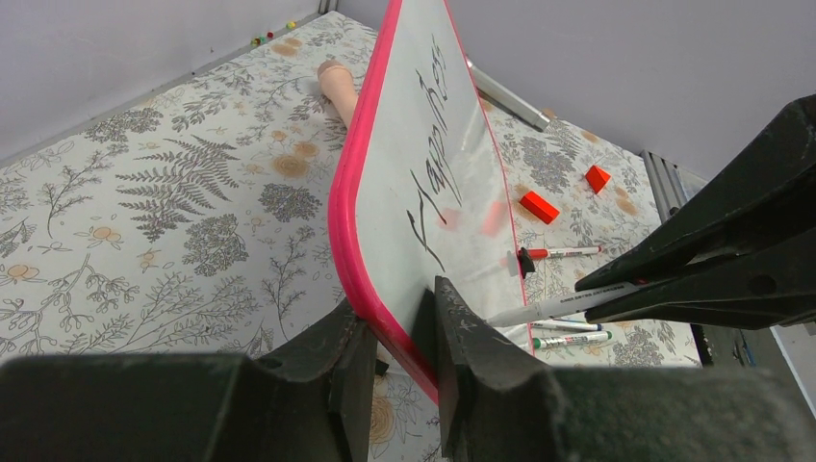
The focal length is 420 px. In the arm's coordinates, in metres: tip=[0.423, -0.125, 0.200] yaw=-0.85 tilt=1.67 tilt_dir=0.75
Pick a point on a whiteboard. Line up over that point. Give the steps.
Whiteboard: pixel (420, 216)
Going straight down, the gripper lands at: (403, 287)
Error right in the picture ~ 0.003 m
Error up in the picture ~ 0.028 m
Picture right, in the arm's axes = (cos(yaw), sin(yaw)) = (cos(-0.85), sin(-0.85)) = (0.660, -0.751)
Picture up, in the arm's axes = (-sin(yaw), cos(yaw)) = (0.751, 0.660)
Move = error right * picture right + error up * picture up = 0.003 * (0.660, -0.751) + 0.028 * (0.751, 0.660) = (0.023, 0.016) m
Goal = tip + move = (0.423, -0.125) + (0.023, 0.016) = (0.446, -0.109) m
Distance to move = sqrt(0.023**2 + 0.016**2) = 0.028 m
Lined up before the move (within 0.02 m)? 0.028 >= 0.02, so no
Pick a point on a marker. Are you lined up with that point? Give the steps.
Marker: pixel (593, 337)
Going straight down, the gripper lands at: (403, 287)
Error right in the picture ~ 0.259 m
Error up in the picture ~ 0.141 m (as if seen from straight overhead; perspective puts the point's pixel below the landing spot)
Picture right, in the arm's axes = (cos(yaw), sin(yaw)) = (cos(-0.85), sin(-0.85)) = (0.660, -0.751)
Picture up, in the arm's axes = (-sin(yaw), cos(yaw)) = (0.751, 0.660)
Move = error right * picture right + error up * picture up = 0.259 * (0.660, -0.751) + 0.141 * (0.751, 0.660) = (0.277, -0.101) m
Goal = tip + move = (0.423, -0.125) + (0.277, -0.101) = (0.700, -0.226) m
Distance to move = sqrt(0.277**2 + (-0.101)**2) = 0.295 m
Lined up (within 0.02 m)? 0.295 >= 0.02, so no
